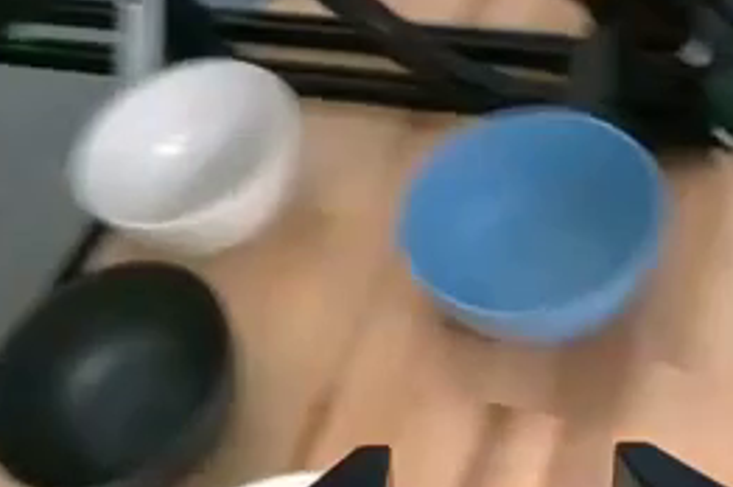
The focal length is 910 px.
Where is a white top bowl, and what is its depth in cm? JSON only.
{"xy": [183, 160], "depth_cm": 65.6}
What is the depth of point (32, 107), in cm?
217.0
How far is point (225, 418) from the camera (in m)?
0.498
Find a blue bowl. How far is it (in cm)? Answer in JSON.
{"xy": [532, 216], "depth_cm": 57.9}
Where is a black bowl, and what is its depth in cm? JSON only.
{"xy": [104, 410], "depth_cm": 55.3}
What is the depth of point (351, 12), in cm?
63.2
